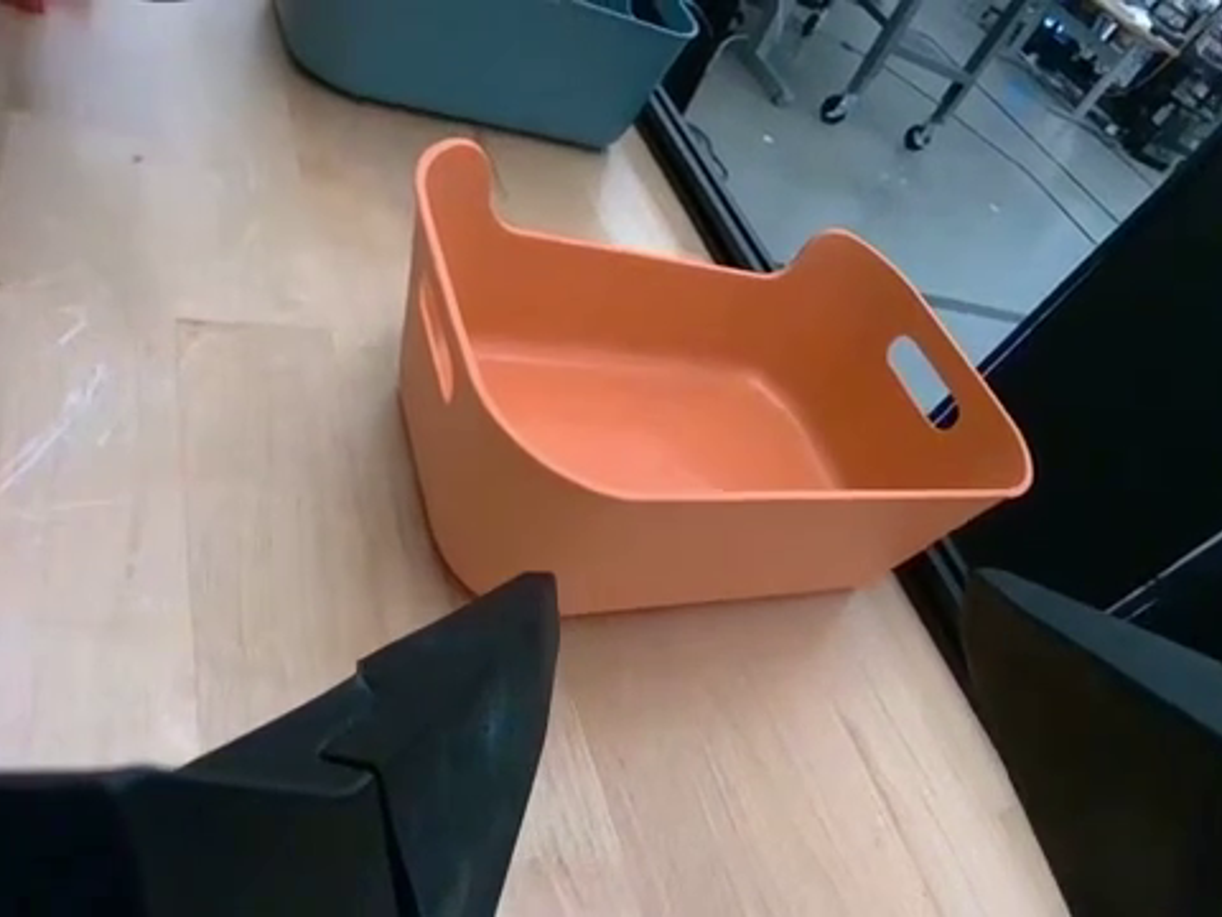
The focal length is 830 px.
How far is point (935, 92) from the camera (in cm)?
426.7
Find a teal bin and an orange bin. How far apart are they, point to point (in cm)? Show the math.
Teal bin: at (543, 67), depth ≈ 40.3 cm
Orange bin: at (678, 449), depth ≈ 32.5 cm
Offset across the image ≈ 20.1 cm
Depth offset = 40.3 − 32.5 = 7.8 cm
Straight-line distance = √(offset across the image² + depth offset²) = √(20.1² + 7.8²) = 21.6 cm
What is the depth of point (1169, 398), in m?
1.187
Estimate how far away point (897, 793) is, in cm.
26.7
